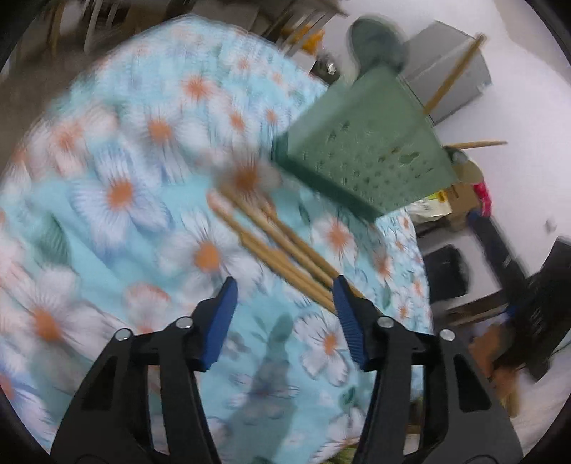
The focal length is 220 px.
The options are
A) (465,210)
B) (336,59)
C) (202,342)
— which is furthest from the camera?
(336,59)

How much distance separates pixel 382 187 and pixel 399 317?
0.169m

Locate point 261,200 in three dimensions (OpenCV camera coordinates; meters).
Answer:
(-0.020, -0.021, 0.169)

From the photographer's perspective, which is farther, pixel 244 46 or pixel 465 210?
pixel 465 210

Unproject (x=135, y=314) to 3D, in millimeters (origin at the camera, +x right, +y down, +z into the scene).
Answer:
(-76, 43, 84)

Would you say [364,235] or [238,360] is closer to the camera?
[238,360]

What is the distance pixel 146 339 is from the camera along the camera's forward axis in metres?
0.066

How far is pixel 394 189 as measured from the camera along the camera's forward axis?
23.5 centimetres

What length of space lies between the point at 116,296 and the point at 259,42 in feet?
1.421

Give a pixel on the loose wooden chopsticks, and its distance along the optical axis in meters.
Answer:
[288,244], 0.166 meters

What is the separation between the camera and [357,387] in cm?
14.9

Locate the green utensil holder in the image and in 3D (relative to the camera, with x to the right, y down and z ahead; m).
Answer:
[364,154], at (0.073, -0.069, 0.188)

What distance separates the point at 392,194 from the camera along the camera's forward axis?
0.245 meters

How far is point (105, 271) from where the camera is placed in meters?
0.079

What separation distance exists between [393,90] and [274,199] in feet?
0.419

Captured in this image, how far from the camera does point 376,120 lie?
5.95 inches

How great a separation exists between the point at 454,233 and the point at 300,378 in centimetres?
182.8

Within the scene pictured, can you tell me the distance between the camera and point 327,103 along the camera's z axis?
0.166 metres

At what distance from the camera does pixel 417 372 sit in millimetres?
217
